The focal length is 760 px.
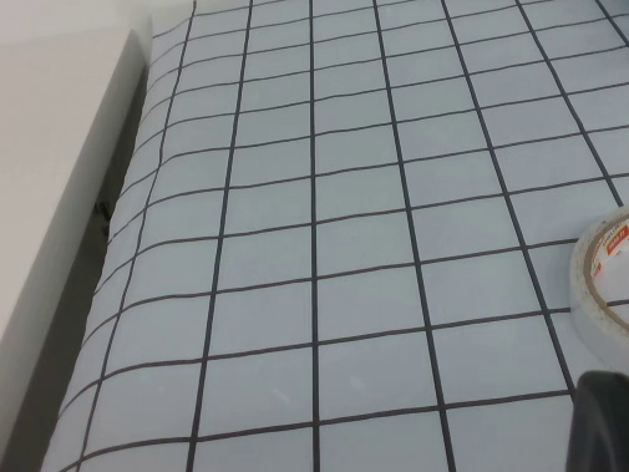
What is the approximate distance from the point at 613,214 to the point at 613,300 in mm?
39

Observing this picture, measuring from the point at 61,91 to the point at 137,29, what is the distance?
112mm

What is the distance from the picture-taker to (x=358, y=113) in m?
0.442

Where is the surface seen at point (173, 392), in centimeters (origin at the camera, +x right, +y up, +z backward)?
(-5.6, -6.3, -30.6)

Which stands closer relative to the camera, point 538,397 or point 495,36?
point 538,397

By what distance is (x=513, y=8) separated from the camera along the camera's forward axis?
50.8cm

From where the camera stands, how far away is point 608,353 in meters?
0.272

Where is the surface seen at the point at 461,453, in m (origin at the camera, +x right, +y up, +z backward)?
(0.051, -0.075, -0.261)

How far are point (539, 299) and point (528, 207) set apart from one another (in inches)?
2.35

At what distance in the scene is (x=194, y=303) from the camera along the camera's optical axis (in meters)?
0.344

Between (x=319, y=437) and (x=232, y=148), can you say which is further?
(x=232, y=148)

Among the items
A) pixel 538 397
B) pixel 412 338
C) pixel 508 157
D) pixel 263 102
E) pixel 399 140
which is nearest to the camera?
pixel 538 397

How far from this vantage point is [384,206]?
1.221 ft

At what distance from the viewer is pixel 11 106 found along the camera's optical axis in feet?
1.762

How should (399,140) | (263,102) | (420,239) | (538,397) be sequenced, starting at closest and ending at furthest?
(538,397) < (420,239) < (399,140) < (263,102)

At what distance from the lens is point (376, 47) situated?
499 mm

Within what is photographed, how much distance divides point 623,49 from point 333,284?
0.798ft

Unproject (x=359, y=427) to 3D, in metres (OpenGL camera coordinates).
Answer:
(0.016, -0.070, -0.277)

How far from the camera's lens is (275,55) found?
1.697 feet

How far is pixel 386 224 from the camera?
1.185 ft

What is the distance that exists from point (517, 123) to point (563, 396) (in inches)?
7.08

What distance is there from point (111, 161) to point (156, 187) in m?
0.120

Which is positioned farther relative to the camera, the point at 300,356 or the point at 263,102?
the point at 263,102
